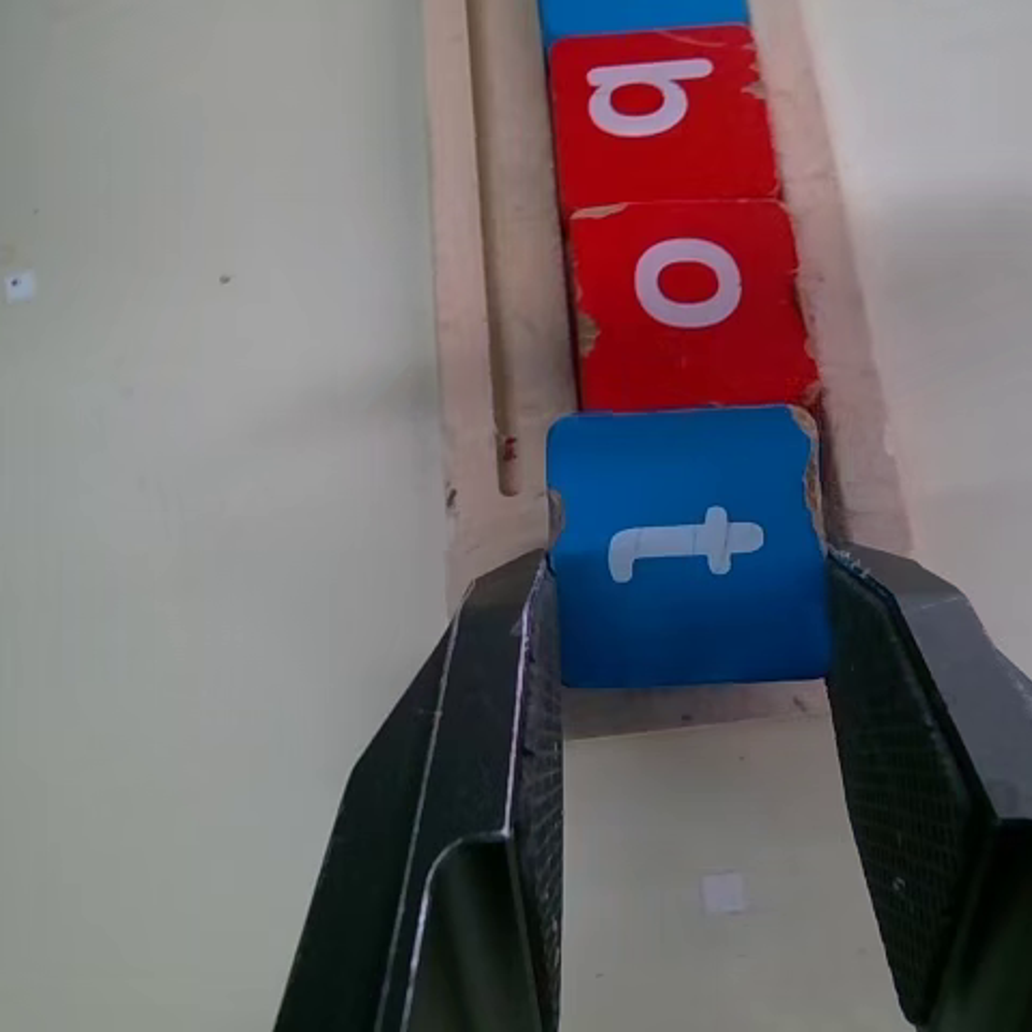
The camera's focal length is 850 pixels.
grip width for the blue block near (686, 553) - 3.0 cm
